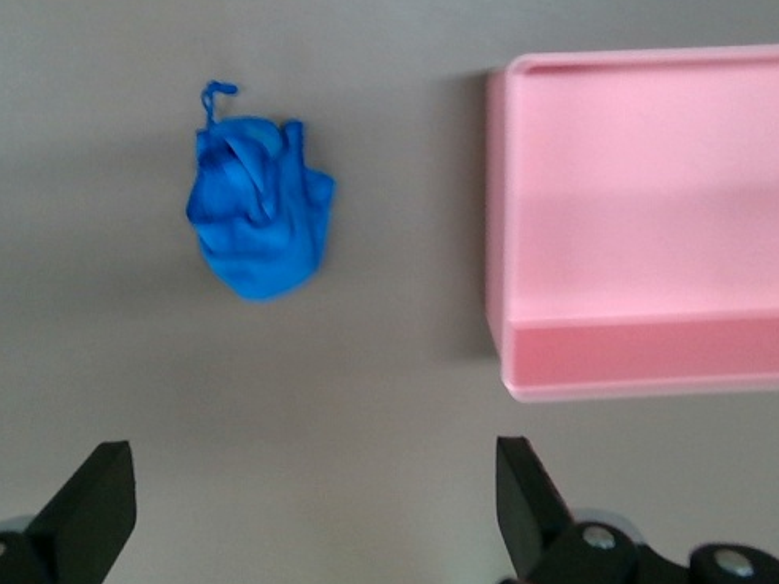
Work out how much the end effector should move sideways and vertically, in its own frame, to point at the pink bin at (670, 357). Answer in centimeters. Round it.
26 right and 8 down

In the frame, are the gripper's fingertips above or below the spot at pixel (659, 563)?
above

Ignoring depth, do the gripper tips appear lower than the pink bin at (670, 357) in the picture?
yes

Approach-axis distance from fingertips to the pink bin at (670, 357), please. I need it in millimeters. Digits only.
307

